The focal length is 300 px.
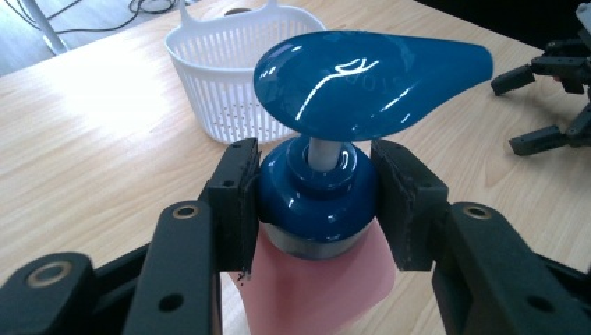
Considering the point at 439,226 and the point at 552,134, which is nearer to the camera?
the point at 439,226

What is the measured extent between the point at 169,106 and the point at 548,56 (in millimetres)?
428

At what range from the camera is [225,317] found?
21.4cm

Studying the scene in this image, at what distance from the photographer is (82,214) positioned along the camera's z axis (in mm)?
260

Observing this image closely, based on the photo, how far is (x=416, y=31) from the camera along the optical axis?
460mm

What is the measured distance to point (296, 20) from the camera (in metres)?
0.302

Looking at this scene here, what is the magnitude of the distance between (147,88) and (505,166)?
0.408 m

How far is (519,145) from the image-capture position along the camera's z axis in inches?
11.66

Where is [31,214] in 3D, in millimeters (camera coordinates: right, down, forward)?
(-229, 40, 259)

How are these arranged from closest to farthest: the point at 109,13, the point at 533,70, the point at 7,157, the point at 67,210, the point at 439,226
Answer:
the point at 439,226 → the point at 67,210 → the point at 7,157 → the point at 533,70 → the point at 109,13

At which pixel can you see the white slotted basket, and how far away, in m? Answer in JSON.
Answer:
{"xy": [239, 77], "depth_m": 0.236}

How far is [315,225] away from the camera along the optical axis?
0.257ft

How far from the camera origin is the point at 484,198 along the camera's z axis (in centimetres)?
28.0

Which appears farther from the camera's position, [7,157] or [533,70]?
[533,70]

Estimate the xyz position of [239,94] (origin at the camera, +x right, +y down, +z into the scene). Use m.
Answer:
(-0.047, -0.061, 0.250)

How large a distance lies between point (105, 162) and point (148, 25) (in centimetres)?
26.3

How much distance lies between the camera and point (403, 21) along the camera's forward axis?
1.563 ft

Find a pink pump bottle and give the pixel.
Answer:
(317,289)

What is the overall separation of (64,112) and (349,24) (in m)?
0.400
